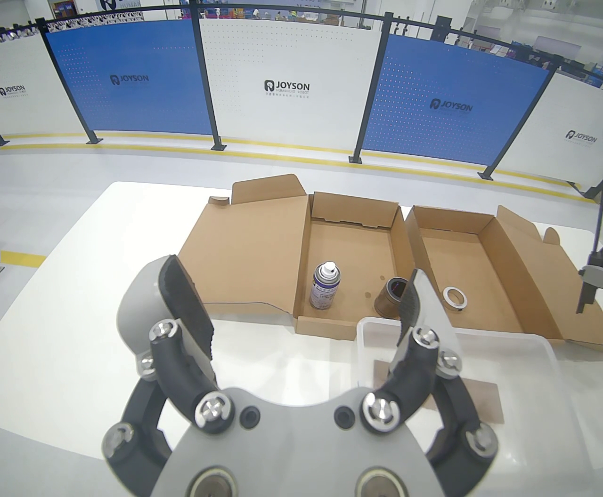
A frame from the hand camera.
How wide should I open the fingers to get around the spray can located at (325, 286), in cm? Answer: 4.1 cm, roughly.
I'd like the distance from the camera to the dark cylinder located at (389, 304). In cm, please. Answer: Roughly 39.0 cm from the viewpoint.
